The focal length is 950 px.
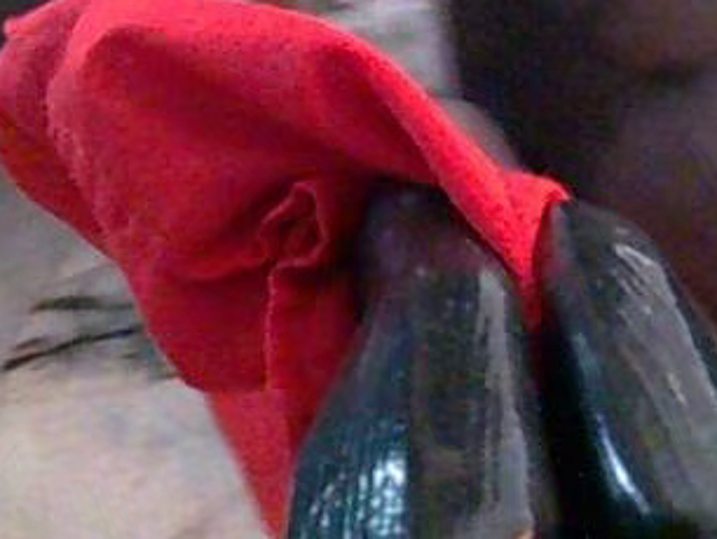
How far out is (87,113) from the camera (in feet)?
0.329

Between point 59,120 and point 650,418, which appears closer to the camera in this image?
point 650,418

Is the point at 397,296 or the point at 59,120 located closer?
the point at 397,296

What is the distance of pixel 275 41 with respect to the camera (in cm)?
9.2

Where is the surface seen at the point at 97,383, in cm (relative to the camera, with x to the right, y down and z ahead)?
(-27.0, 11.7, 100.1)

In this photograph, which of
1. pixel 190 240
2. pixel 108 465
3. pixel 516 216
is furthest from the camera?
pixel 108 465

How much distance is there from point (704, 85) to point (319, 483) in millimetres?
550

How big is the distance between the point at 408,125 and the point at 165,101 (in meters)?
0.028

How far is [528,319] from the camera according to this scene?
72mm

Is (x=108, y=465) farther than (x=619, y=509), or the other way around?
(x=108, y=465)

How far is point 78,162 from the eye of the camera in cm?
10.5

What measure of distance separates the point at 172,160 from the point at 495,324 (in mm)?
47

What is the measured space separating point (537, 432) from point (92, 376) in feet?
3.260

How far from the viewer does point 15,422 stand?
0.983m

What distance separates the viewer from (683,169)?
0.558 m

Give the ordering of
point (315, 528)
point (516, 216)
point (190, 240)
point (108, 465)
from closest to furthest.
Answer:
point (315, 528)
point (516, 216)
point (190, 240)
point (108, 465)

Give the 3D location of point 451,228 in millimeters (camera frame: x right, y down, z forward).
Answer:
(8, -3, 78)

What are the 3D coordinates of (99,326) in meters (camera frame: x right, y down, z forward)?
(-0.281, 0.062, 1.047)

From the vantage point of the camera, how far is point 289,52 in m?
0.091

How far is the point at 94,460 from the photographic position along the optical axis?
3.103 feet

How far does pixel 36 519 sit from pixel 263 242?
2.946ft

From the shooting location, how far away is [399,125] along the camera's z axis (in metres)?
0.088
